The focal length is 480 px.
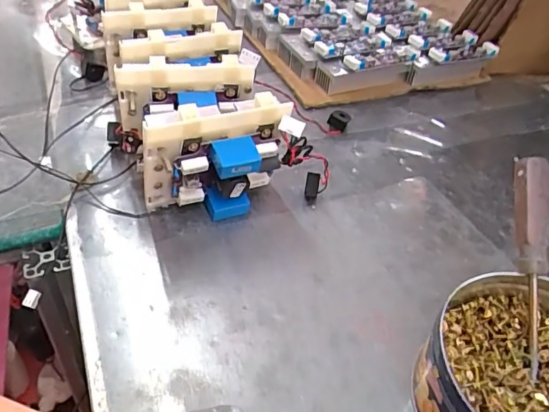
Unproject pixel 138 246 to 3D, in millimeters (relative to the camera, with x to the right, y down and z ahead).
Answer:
(-121, 36, 427)

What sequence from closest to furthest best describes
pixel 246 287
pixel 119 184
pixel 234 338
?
pixel 234 338
pixel 246 287
pixel 119 184

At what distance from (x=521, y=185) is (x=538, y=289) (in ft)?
0.253

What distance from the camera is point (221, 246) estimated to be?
43.8 centimetres

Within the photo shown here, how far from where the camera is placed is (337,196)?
1.623 feet

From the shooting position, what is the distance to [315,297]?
400mm

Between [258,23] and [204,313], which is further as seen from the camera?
[258,23]

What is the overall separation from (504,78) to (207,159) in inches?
20.33

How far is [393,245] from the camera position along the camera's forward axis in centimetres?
45.4

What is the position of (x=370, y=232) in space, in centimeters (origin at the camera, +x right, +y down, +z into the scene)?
(9.2, 2.6, 46.8)

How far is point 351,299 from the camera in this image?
40.2 centimetres

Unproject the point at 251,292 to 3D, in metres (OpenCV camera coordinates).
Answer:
(-0.019, 0.071, 0.401)

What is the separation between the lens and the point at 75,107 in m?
0.588

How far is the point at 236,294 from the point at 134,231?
0.118m

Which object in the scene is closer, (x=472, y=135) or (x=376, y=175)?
(x=376, y=175)

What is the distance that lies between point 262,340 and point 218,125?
17.6 centimetres

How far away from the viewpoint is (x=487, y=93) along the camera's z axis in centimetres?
69.2

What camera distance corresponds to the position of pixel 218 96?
477mm

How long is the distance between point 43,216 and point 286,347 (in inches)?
10.11

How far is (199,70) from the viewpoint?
1.510ft

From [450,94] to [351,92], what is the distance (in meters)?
0.153

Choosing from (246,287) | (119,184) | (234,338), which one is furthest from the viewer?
(119,184)
